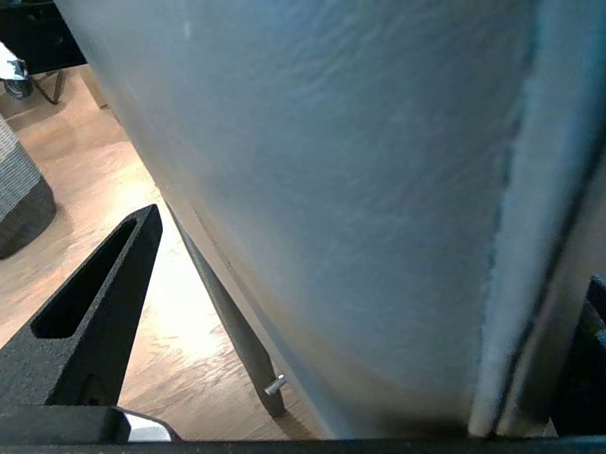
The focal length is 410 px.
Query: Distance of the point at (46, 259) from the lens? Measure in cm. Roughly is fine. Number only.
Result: 118
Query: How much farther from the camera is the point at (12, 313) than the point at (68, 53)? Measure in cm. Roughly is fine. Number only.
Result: 68
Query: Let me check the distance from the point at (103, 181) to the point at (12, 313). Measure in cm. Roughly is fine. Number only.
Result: 55
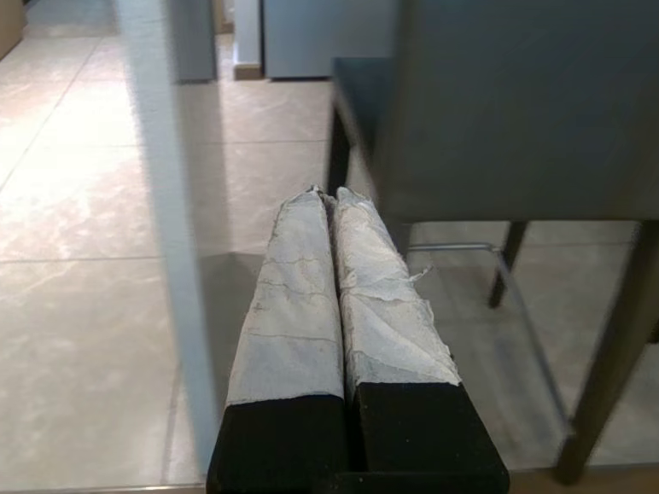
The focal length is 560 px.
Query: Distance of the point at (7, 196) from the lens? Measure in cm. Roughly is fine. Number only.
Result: 149
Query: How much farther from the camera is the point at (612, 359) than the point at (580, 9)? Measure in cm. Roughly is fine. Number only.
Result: 30
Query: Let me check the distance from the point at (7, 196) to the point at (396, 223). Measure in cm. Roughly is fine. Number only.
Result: 133
